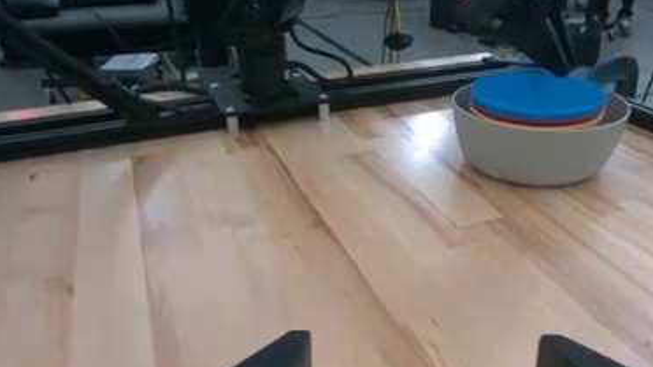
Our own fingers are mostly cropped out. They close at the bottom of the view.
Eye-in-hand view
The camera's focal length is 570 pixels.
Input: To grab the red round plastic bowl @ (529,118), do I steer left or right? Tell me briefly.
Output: Right, no doubt.
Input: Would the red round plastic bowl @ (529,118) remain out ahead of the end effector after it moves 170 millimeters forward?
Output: yep
